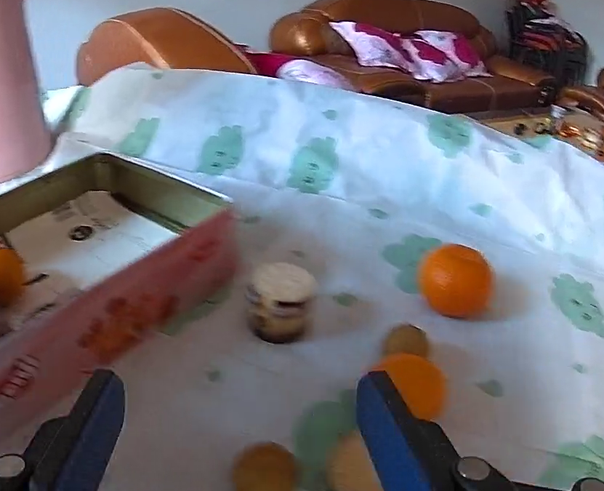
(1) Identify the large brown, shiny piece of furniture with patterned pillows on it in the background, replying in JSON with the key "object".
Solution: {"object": "sofa"}
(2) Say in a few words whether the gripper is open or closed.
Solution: The gripper is open.
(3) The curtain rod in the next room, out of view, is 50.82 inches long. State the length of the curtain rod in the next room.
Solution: The curtain rod in the next room is 50.82 inches long.
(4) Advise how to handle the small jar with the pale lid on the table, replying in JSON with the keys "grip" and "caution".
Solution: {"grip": "close the fingers around the sides of its body", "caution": "keep it upright and avoid squeezing too hard"}
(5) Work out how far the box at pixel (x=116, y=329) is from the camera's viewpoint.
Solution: 20.2 cm
